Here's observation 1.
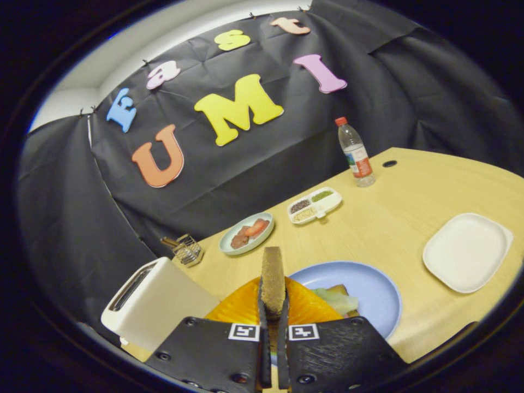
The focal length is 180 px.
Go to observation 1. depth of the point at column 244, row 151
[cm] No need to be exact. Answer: 79
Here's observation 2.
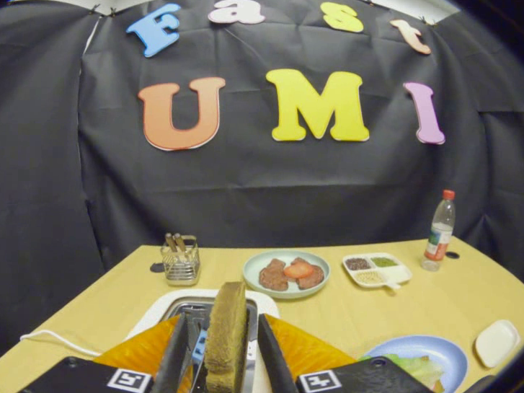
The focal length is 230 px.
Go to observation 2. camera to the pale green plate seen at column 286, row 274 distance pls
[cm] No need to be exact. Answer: 51
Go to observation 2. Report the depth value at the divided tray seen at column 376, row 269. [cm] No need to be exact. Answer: 51
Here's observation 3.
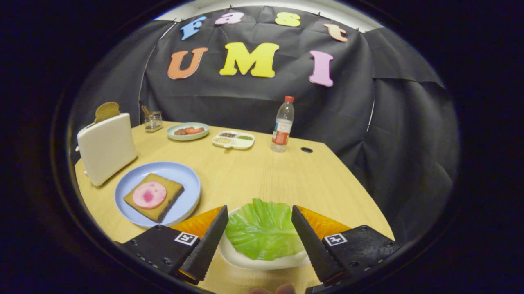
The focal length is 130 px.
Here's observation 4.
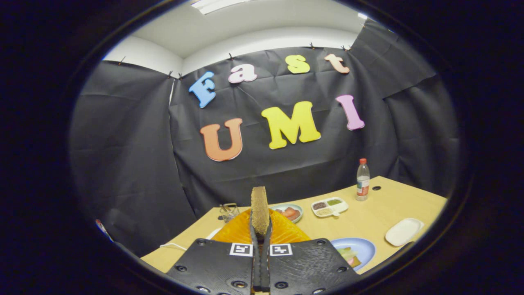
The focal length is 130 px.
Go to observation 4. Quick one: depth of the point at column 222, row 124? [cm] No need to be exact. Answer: 89
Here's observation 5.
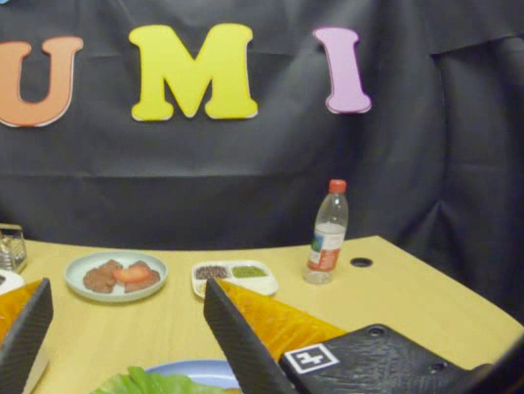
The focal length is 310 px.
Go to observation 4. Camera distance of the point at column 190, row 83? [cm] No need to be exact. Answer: 89
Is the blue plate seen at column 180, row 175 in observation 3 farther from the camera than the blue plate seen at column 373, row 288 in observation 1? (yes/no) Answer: Yes
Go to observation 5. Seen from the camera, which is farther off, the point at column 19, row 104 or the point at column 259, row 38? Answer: point at column 259, row 38
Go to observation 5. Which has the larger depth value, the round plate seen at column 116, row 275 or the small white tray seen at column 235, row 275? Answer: small white tray
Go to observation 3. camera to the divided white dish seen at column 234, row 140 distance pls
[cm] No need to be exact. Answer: 52
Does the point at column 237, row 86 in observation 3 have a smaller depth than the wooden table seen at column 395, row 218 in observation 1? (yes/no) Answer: No
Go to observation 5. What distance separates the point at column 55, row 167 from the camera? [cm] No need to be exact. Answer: 73
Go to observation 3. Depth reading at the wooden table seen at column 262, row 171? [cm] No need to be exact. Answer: 36
